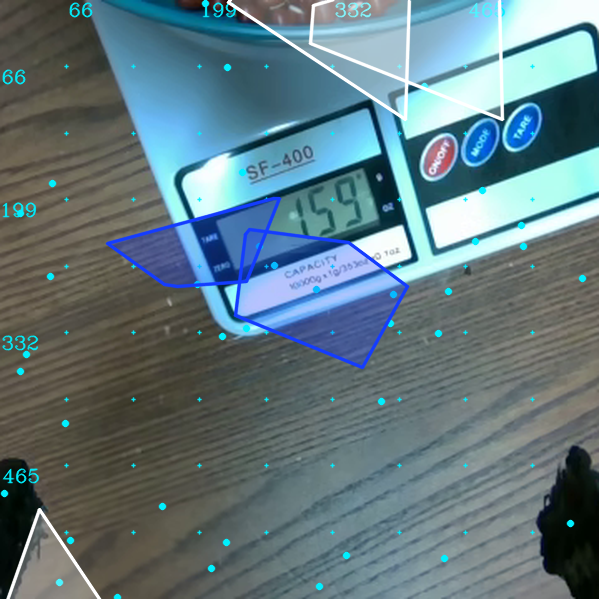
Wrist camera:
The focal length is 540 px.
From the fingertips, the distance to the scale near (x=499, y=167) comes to 133 mm.
